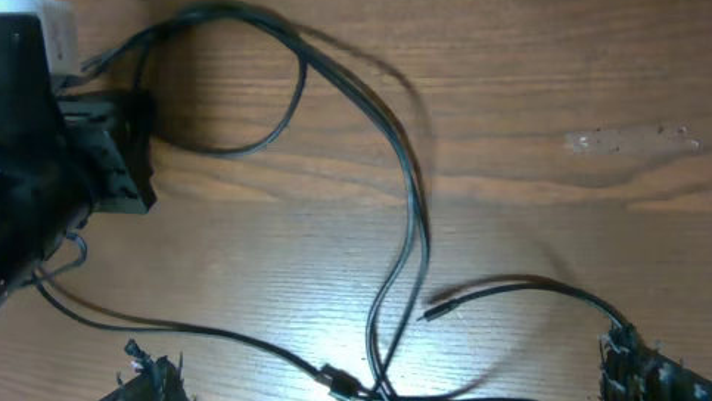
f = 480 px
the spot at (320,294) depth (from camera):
14.3 inches
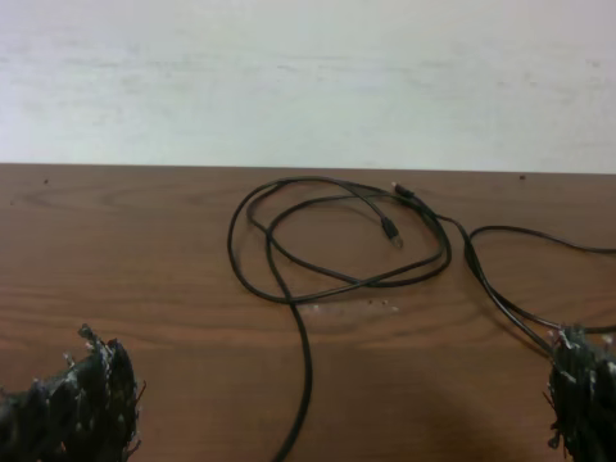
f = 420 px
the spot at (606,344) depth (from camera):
12.3 inches
